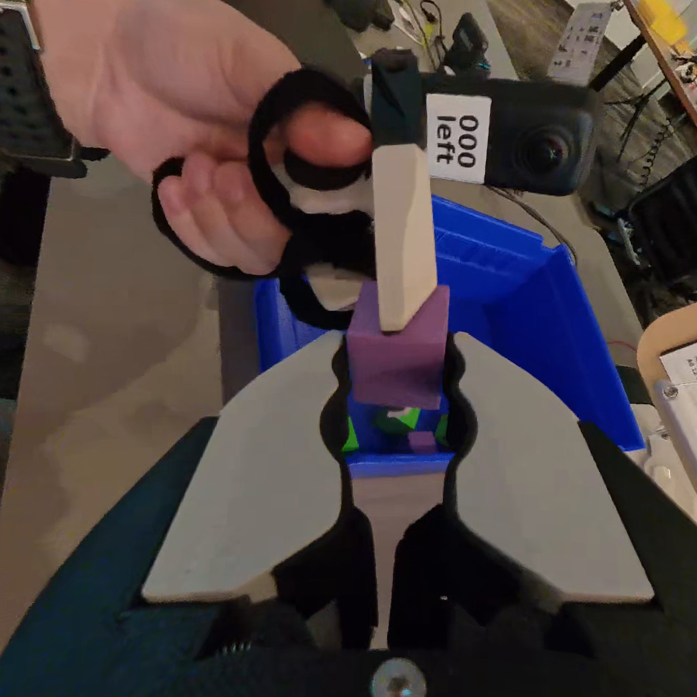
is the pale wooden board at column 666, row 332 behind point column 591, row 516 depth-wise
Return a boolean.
True
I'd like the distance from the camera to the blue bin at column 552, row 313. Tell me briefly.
Close to 44.4 centimetres.
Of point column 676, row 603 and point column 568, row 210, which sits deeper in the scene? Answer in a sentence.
Point column 568, row 210 sits farther back.
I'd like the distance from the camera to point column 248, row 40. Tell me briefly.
16.9 centimetres or so.
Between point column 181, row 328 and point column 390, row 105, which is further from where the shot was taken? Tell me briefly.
Looks like point column 181, row 328.
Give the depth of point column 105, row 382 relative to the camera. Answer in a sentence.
That's 29.3 centimetres.
